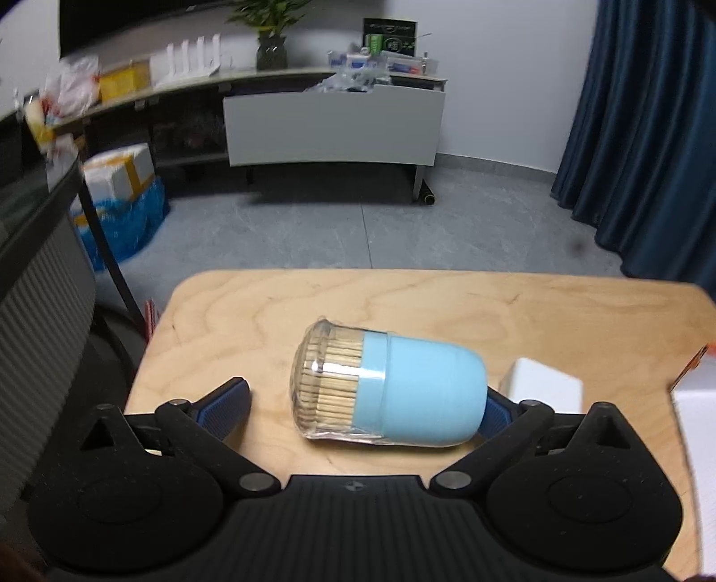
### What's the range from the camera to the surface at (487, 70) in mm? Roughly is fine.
1055

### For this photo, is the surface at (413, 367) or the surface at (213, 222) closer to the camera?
surface at (413, 367)

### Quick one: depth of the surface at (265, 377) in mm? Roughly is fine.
162

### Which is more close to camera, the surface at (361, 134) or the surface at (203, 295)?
surface at (203, 295)

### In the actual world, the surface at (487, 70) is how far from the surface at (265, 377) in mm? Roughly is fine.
1488

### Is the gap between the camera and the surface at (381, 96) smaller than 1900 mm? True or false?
true

